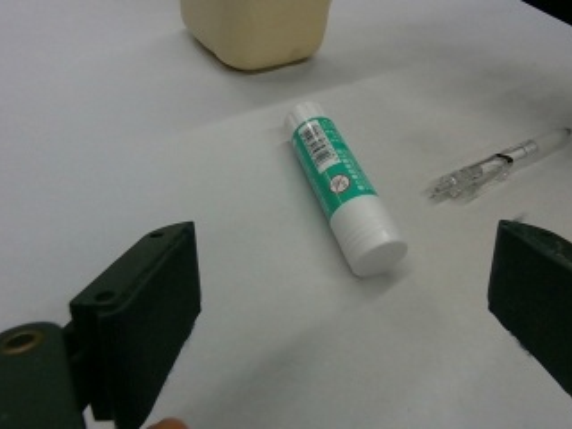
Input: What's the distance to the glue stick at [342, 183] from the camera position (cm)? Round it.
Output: I'd say 17 cm.
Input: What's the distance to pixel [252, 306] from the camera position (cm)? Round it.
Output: I'd say 16 cm.
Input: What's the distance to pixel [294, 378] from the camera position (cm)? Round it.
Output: I'd say 14 cm.
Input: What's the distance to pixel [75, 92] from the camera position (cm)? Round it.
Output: I'd say 23 cm.
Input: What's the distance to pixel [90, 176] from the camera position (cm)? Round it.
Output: I'd say 19 cm.
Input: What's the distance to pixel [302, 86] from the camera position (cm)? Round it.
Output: I'd say 27 cm.
